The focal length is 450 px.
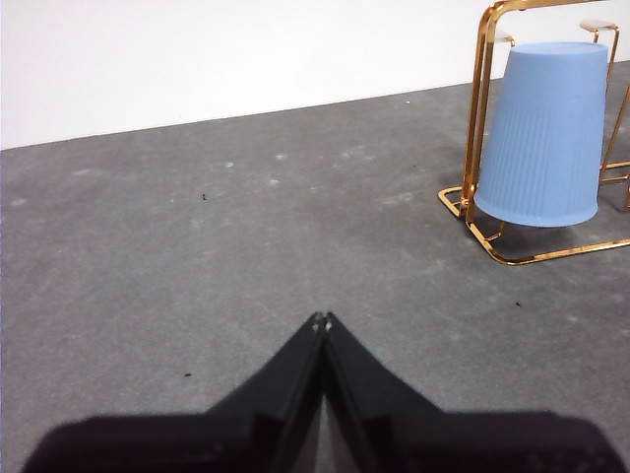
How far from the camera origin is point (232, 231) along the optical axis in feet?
1.360

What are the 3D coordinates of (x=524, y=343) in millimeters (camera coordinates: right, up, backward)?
(124, -65, -276)

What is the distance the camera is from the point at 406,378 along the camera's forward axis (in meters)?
0.261

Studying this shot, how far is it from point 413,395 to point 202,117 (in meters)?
0.676

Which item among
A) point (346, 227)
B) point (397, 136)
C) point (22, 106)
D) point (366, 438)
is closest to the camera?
point (366, 438)

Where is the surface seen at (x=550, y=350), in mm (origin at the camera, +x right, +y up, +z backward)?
(137, -68, -270)

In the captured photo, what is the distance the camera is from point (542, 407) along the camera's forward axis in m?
0.238

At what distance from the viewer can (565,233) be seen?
0.369 meters

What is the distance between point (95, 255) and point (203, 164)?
196 mm

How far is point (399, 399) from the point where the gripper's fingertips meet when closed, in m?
0.053

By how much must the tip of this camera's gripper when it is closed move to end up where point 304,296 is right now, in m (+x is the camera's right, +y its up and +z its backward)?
(-0.013, -0.017, -0.197)

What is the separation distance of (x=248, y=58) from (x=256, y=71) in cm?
2.1

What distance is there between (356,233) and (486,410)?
0.628 feet

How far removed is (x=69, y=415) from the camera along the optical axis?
258mm

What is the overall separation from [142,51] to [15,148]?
0.786 feet

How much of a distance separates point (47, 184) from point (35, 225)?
0.105 metres

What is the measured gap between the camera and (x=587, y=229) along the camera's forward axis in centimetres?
37.1

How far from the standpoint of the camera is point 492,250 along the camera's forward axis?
356 mm

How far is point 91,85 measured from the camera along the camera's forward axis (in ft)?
2.096

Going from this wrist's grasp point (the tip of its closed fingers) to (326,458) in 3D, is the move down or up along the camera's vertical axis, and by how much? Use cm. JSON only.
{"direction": "down", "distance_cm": 8.5}

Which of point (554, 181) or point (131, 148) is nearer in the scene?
point (554, 181)

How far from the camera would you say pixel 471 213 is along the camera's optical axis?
1.265 feet

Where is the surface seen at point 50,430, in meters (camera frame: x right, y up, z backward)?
(-0.152, -0.108, -0.250)

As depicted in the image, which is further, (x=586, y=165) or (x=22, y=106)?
(x=22, y=106)

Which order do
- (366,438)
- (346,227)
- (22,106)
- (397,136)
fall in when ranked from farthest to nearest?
(22,106) > (397,136) > (346,227) > (366,438)

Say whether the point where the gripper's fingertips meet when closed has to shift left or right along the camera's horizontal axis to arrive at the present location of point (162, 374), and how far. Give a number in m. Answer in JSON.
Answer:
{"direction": "left", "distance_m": 0.099}

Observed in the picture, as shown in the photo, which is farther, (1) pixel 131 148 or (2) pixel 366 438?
(1) pixel 131 148
